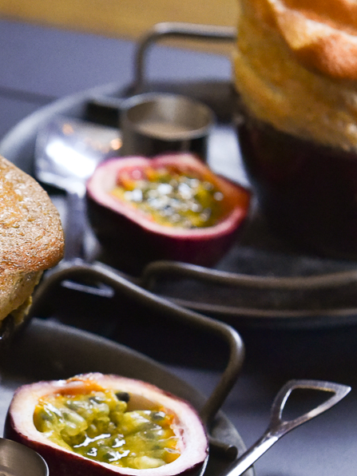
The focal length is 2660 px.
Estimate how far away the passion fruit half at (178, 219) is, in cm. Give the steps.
Edges: (87, 211), (248, 211)
Real size across the line of sight ≈ 6.1 cm
Size in pixels = 248 − 87 = 161 px
Distance = focal length × real size / size in pixels = 2660 × 6.1 / 161 = 100.8 cm
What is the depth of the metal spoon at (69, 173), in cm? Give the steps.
Edges: (96, 123), (65, 258)
Real size across the line of sight ≈ 5.6 cm
Size in pixels = √((96 − 65)² + (258 − 123)²) = 139 px
Distance = focal length × real size / size in pixels = 2660 × 5.6 / 139 = 107.2 cm
